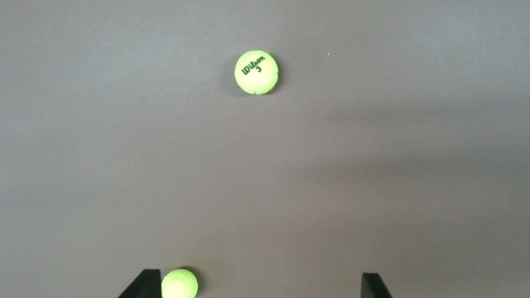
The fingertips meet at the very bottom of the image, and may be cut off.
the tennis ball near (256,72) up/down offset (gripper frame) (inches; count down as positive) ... -7
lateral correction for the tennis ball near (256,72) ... left
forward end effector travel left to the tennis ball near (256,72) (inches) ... 14
